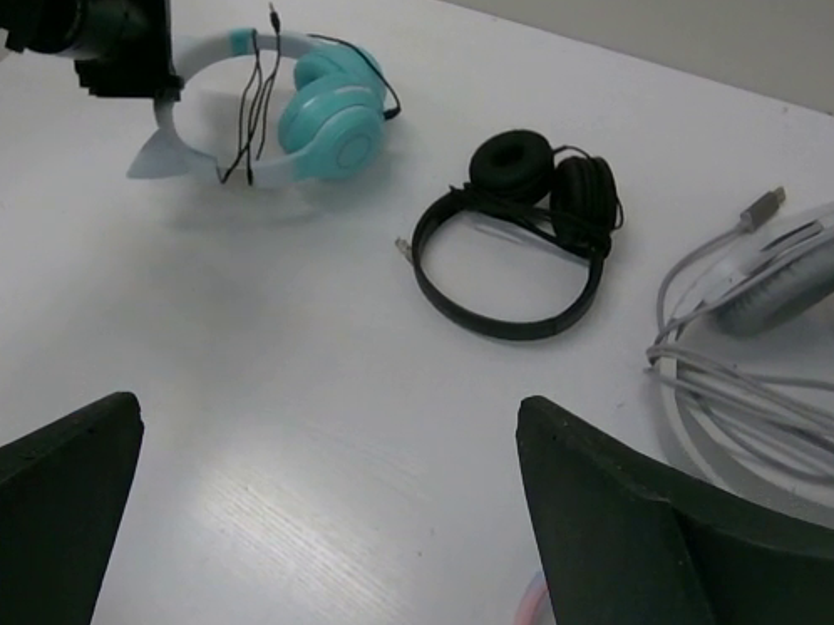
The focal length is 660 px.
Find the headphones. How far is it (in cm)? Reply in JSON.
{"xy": [516, 171], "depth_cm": 51.4}
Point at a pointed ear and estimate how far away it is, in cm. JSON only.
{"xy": [159, 161], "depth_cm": 53.8}
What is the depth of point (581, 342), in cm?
48.9
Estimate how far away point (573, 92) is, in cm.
62.0
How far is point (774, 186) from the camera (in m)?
0.541
